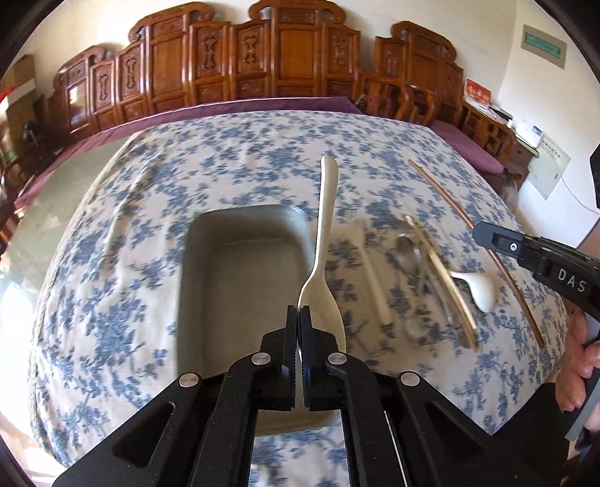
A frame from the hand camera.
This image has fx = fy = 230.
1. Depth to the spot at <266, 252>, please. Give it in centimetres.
26.5 centimetres
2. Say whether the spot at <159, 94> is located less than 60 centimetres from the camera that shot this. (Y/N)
N
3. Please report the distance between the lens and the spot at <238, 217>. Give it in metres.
0.244 metres
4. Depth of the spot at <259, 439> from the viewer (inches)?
5.6 inches
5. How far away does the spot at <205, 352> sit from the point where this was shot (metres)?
0.187 metres
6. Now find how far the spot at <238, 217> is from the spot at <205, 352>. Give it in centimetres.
14.3 centimetres
